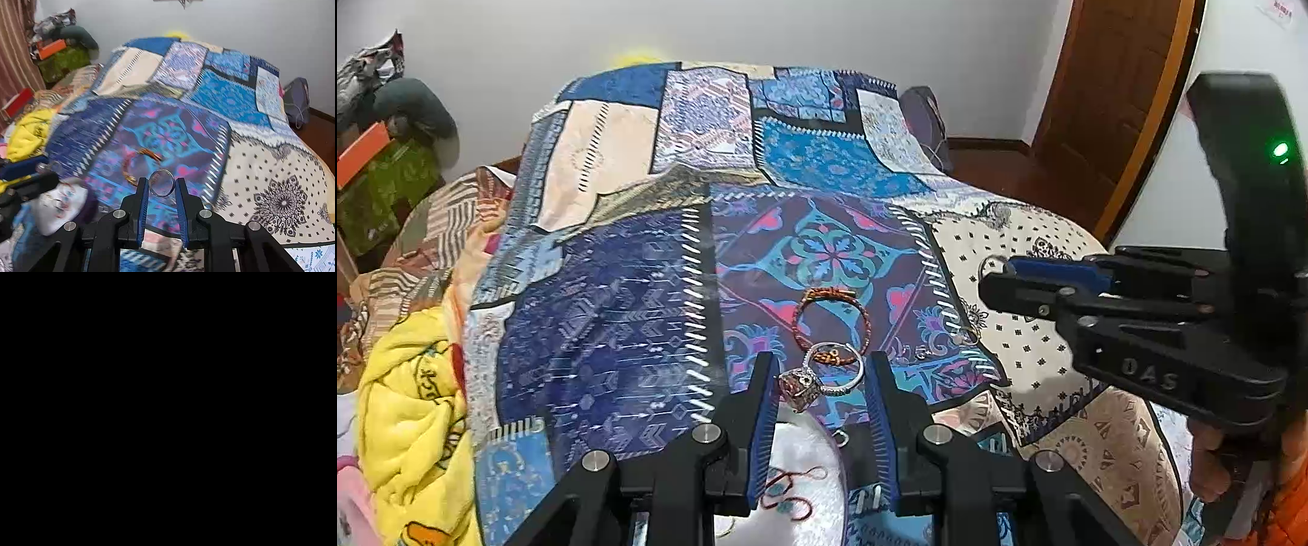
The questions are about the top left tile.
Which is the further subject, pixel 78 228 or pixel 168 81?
pixel 168 81

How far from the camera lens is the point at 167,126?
11.02 inches

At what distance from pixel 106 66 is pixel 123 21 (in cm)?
102.3

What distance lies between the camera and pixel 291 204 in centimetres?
15.7

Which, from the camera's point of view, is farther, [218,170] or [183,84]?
[183,84]

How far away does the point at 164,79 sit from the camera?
550 mm

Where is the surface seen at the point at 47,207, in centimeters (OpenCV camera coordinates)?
(-16.4, 9.7, 15.8)

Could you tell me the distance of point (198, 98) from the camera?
1.449 ft

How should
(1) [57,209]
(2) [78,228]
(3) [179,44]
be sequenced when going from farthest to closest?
1. (3) [179,44]
2. (1) [57,209]
3. (2) [78,228]

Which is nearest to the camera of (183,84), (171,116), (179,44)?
(171,116)

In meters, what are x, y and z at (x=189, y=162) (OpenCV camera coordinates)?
(0.033, 0.040, 0.241)

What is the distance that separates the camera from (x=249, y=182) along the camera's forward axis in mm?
216

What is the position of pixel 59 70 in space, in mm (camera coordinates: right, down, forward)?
(-1050, -660, 1226)

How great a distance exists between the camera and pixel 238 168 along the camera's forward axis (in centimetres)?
23.0

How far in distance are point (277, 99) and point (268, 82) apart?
0.278 ft

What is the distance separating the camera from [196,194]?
0.717ft

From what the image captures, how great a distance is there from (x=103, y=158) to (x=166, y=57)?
53.5 cm

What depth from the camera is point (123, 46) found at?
2.100 ft

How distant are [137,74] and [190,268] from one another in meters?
0.601

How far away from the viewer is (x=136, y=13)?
1124mm

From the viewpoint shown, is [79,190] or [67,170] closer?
[79,190]

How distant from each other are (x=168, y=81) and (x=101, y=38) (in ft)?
4.528

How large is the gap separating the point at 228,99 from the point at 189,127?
29.2 centimetres
